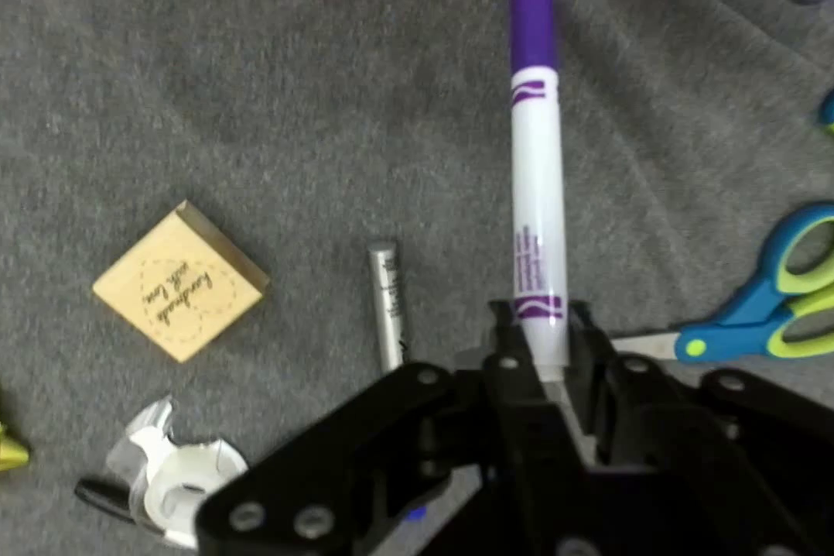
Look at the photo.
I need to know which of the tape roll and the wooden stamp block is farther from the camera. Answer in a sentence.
That's the tape roll.
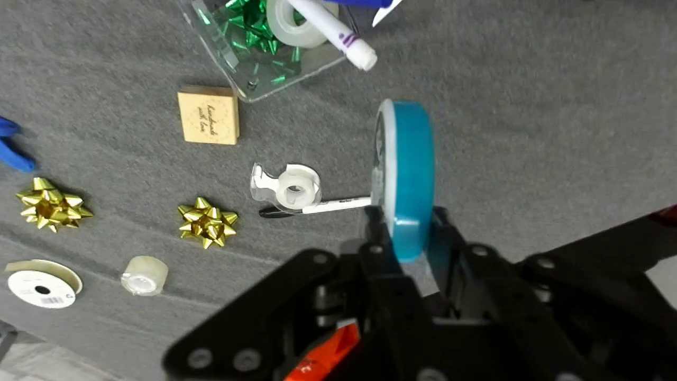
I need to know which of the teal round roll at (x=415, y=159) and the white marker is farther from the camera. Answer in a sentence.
That's the white marker.
